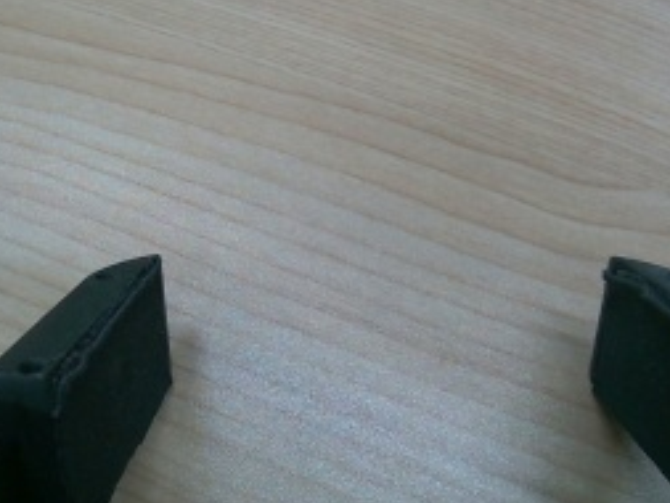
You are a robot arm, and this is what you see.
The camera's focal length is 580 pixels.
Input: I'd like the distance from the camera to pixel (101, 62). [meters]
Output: around 0.141 metres
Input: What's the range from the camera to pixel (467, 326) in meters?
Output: around 0.109 metres
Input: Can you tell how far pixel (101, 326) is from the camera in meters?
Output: around 0.069 metres
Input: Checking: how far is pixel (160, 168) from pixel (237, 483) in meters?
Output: around 0.068 metres
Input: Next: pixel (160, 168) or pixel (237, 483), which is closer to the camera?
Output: pixel (237, 483)
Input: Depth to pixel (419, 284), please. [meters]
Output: around 0.113 metres
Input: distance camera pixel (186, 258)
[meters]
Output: around 0.115 metres
